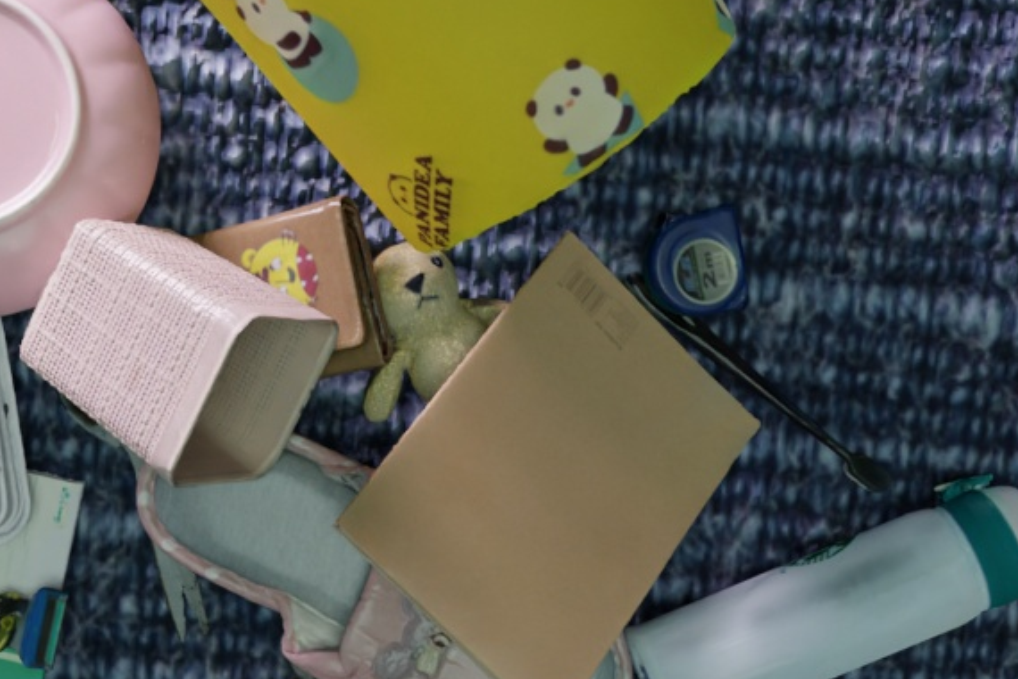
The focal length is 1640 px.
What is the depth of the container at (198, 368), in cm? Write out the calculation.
Opposite edges: (45, 288), (296, 422)
True span ≈ 13.5 cm
Span in the image = sqrt((296 - 45)^2 + (422 - 288)^2) = 285 px
Distance = focal length * true span / span in the image = 1640 * 13.5 / 285 = 77.7 cm
